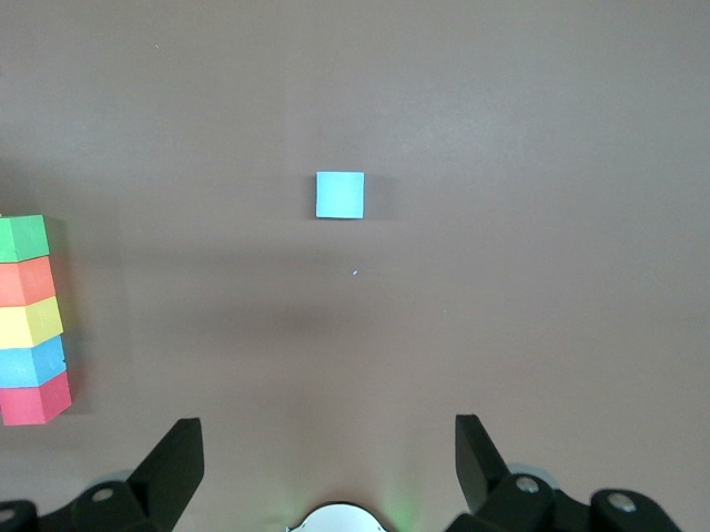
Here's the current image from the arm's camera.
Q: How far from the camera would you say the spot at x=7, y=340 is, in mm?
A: About 593 mm
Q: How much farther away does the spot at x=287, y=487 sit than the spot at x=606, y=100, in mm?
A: About 129 mm
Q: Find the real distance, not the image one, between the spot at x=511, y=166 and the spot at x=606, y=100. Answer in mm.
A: About 151 mm
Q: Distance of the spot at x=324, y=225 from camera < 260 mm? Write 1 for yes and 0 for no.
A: 0
